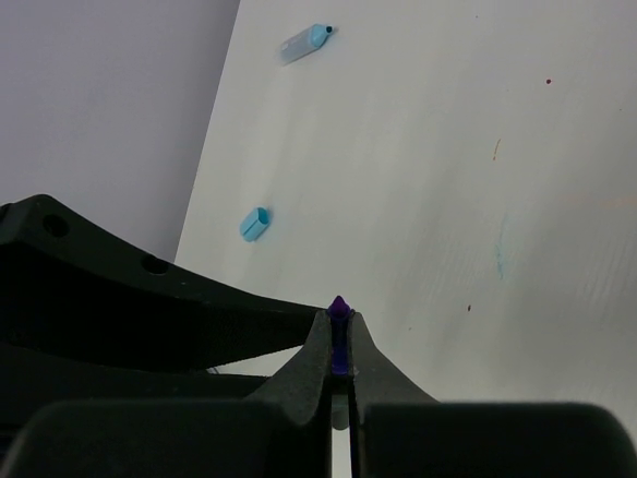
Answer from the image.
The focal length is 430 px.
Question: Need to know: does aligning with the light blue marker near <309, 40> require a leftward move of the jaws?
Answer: Yes

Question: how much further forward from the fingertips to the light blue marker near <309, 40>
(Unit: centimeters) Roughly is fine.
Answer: About 37 cm

